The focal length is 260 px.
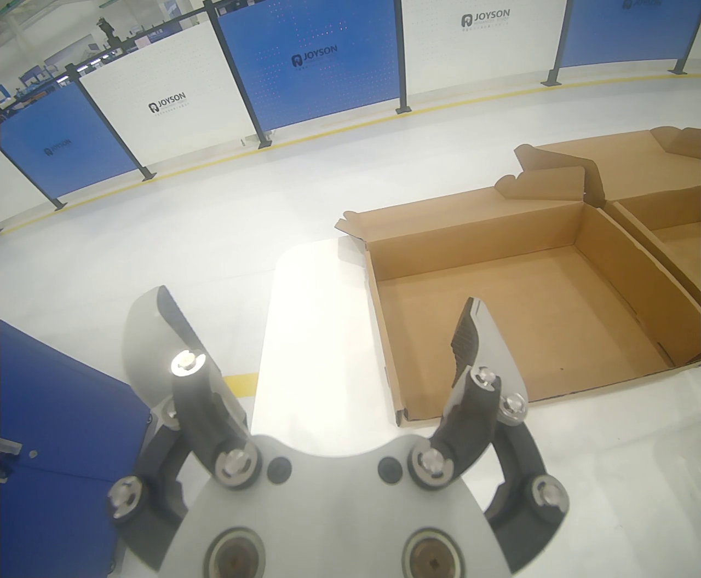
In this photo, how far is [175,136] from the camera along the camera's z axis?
2778mm

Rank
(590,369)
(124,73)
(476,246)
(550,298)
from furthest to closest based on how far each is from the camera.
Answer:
(124,73), (476,246), (550,298), (590,369)

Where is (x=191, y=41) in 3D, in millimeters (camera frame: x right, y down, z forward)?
(-1297, -2174, 2123)

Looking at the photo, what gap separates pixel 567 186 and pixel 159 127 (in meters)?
3.611

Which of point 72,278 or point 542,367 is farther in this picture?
point 72,278

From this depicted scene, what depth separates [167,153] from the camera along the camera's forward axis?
2923 millimetres

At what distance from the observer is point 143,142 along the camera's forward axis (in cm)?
279.2

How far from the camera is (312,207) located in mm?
1898

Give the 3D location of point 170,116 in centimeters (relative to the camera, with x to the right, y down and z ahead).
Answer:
(-176.3, -179.4, 260.9)

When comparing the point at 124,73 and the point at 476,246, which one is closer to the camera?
the point at 476,246

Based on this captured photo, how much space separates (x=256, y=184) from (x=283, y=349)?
2.295 metres

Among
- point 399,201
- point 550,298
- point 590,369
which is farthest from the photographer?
point 399,201

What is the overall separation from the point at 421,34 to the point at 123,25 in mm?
2709

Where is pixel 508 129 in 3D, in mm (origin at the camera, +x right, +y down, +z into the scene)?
(1360, -1278, 2014)

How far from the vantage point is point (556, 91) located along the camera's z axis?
7.552 ft

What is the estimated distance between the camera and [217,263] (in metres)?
1.736

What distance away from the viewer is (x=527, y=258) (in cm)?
38.0

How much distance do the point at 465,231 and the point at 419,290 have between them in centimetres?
10.3

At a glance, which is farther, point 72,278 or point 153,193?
point 153,193

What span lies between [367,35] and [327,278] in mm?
2710

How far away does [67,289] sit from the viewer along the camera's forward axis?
6.235ft

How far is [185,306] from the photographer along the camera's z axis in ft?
5.034

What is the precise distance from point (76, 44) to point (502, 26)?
391.4 centimetres
